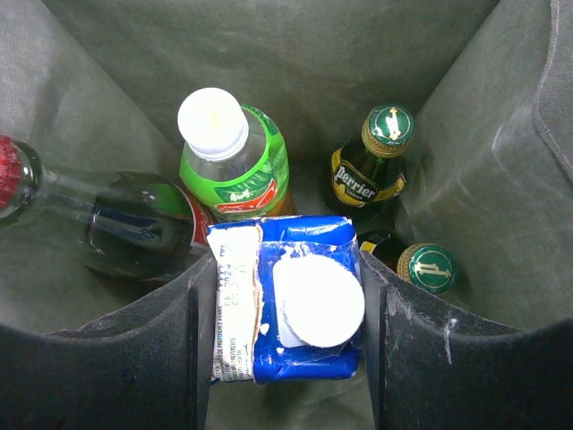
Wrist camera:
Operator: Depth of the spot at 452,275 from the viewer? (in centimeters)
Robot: Estimated at 17.7 cm.
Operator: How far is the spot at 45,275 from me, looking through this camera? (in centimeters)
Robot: That's 15.6 cm.
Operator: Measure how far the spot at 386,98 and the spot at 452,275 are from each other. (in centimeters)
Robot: Roughly 13.1 cm in a straight line.
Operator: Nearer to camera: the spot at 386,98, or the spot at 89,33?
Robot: The spot at 89,33, by the look of it.
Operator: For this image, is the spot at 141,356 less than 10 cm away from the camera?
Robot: yes
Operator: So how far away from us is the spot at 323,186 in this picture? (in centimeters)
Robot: 30.2 cm from the camera.
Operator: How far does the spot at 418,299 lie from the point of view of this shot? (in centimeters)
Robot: 9.2 cm from the camera.
